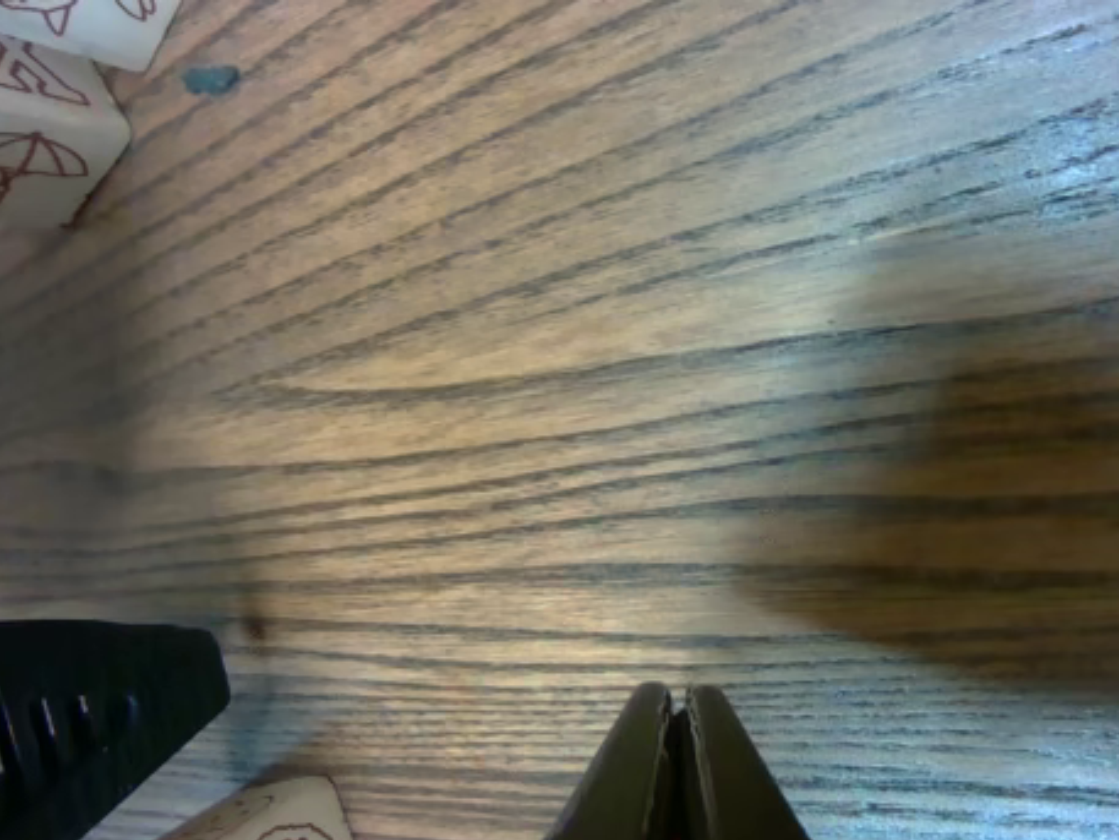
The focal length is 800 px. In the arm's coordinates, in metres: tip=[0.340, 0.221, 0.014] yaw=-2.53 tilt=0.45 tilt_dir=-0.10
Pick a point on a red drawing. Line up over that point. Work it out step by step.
Red drawing: at (20, 155)
Spot straight below the gripper: (729, 654)
Offset right in the picture ≈ -0.127 m
Offset up in the picture ≈ 0.077 m
Picture right, in the arm's axes = (cos(yaw), sin(yaw)) = (cos(-2.53), sin(-2.53)) = (-0.819, -0.574)
Picture up, in the arm's axes = (-sin(yaw), cos(yaw)) = (0.574, -0.819)
Move = offset right × picture right + offset up × picture up = -0.127 × (-0.819, -0.574) + 0.077 × (0.574, -0.819) = (0.148, 0.010) m
New position = tip + move = (0.340, 0.221) + (0.148, 0.010) = (0.488, 0.231) m
Distance to move = √(0.148² + 0.010²) = 0.148 m
Already lined up (within 0.02 m)? 0.148 ≥ 0.02, so no
